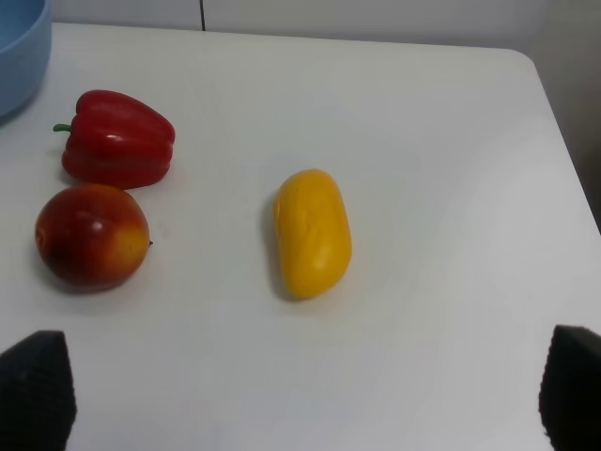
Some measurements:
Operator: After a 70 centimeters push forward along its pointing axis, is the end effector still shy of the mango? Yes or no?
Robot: No
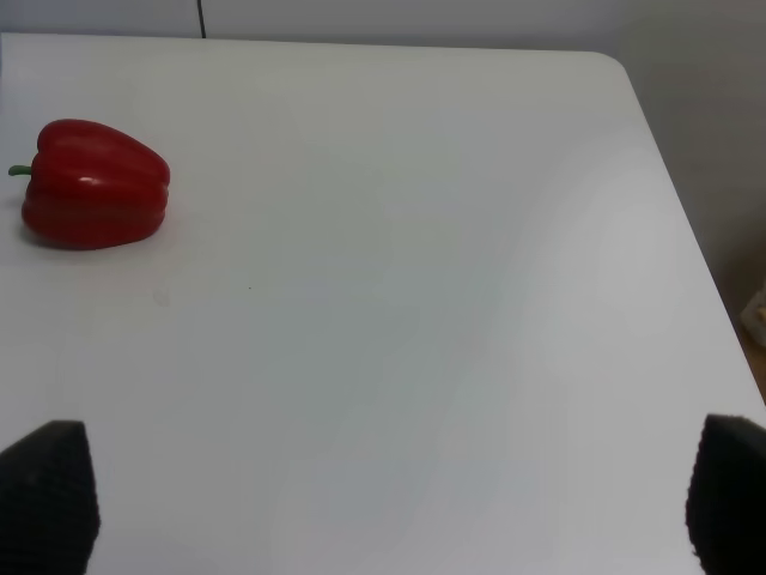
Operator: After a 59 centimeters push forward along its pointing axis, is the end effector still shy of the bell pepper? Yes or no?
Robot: No
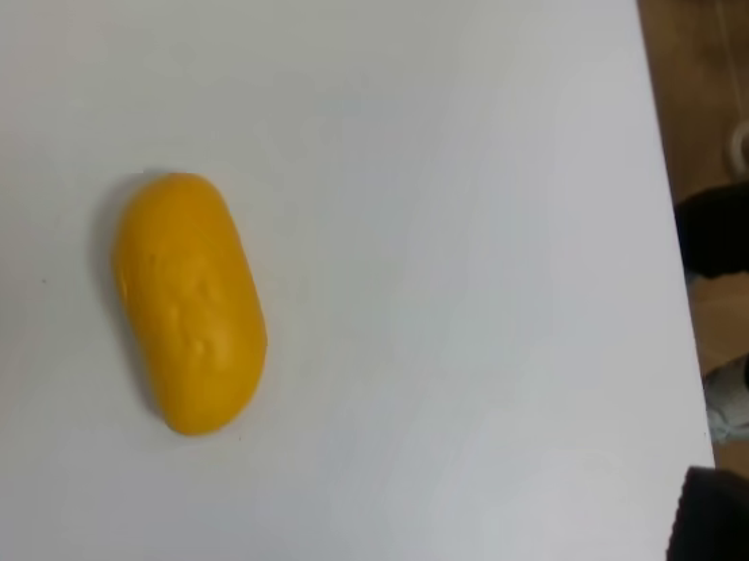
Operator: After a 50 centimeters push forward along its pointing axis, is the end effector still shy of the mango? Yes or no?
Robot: No
